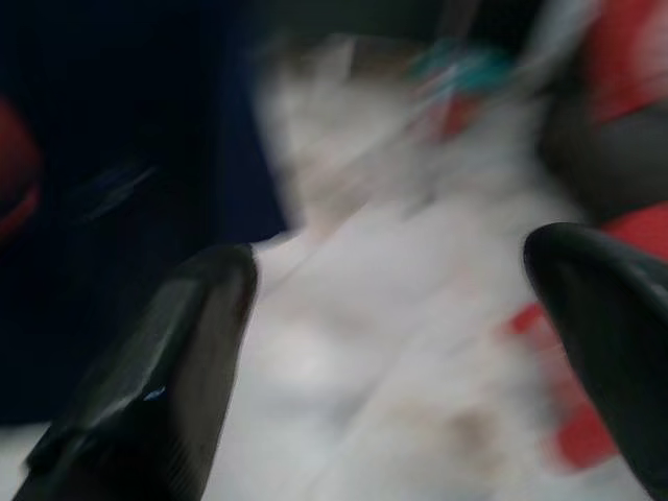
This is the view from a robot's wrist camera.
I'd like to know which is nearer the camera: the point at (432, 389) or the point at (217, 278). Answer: The point at (217, 278)
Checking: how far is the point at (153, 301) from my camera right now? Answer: Approximately 2.8 inches
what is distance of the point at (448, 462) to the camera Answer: Approximately 30.5 inches
